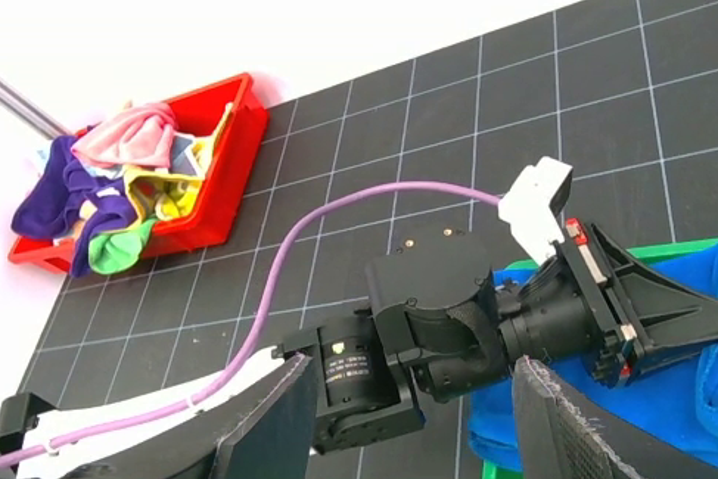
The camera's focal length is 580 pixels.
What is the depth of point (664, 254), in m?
0.48
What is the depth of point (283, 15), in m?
0.83
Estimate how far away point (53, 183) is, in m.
0.97
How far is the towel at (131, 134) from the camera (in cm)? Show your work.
Real span ≈ 11.7 cm
Opposite edges: (88, 133), (173, 135)
Span in the image = √((173 - 88)² + (135 - 133)²) = 85 px
Depth = focal length · real span / span in the image = 580 · 11.7 / 85 = 79.8 cm
